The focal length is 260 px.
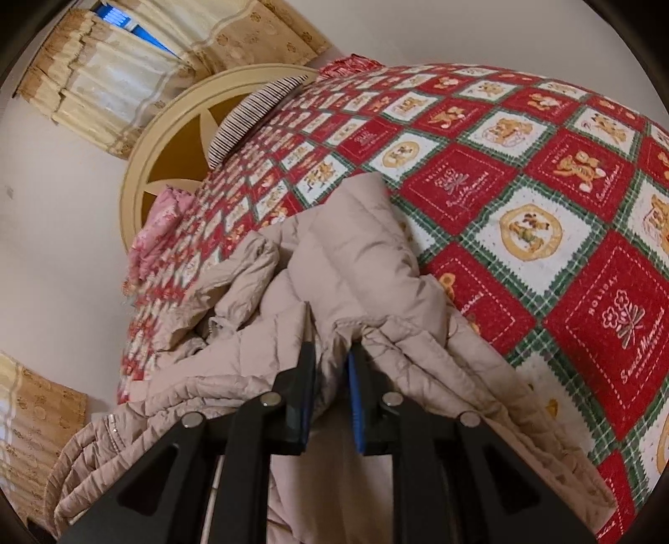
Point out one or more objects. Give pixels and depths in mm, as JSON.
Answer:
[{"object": "bedspread", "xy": [523, 176], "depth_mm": 156}, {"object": "beige jacket", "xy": [356, 268], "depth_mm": 168}]

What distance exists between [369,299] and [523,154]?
0.199 meters

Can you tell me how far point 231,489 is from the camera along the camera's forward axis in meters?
0.042

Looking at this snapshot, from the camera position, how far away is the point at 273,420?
72 millimetres

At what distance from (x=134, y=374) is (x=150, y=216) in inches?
34.81

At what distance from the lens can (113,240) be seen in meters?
1.253

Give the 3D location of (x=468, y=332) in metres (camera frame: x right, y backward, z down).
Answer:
(0.077, -0.126, 0.027)

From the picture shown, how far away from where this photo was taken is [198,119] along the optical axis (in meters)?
1.059

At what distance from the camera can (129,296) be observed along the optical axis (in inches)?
57.79

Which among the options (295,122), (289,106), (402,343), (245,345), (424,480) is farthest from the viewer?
(289,106)

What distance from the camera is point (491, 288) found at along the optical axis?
14.4 cm

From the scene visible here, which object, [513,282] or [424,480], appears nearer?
[424,480]

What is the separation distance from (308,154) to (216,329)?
0.374 meters

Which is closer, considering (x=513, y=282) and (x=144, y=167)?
(x=513, y=282)

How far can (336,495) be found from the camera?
4.43 inches

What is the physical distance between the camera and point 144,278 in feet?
3.458

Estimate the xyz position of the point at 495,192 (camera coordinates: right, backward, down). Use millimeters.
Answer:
(136, -170, -75)

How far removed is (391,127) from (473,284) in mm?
282
